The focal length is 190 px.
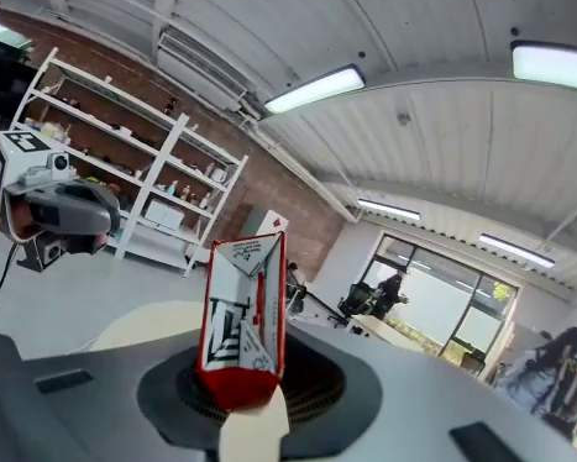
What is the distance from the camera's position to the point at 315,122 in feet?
8.608

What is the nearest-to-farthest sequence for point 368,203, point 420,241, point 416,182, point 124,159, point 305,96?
point 305,96
point 124,159
point 416,182
point 368,203
point 420,241

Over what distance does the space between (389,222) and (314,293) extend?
3.068 meters

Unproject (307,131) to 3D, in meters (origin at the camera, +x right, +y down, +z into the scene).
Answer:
(0.347, -1.692, 2.961)

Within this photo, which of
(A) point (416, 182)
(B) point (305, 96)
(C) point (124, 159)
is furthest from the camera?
(A) point (416, 182)

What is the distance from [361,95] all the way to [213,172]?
227.7 cm

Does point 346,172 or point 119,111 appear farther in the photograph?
point 346,172

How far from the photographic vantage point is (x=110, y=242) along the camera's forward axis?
178.7 cm

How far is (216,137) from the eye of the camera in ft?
9.435

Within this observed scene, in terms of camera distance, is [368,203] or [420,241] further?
[420,241]

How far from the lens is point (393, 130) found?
78.35 inches

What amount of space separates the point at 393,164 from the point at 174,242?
387.2cm

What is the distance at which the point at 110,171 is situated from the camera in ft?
5.032

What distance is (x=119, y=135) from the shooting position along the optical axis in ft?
4.900

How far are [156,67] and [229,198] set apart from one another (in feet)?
8.337

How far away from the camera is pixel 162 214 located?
2.135 meters

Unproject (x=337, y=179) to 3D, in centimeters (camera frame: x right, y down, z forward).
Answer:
(109.4, -111.1, 397.7)

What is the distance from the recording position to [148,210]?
2007mm

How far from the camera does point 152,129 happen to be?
2171 mm

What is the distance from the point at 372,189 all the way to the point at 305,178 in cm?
141.3

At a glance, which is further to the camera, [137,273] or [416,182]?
[416,182]

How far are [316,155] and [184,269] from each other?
332.0 centimetres

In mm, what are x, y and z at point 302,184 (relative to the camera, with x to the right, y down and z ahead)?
(334, -1099, 4366)
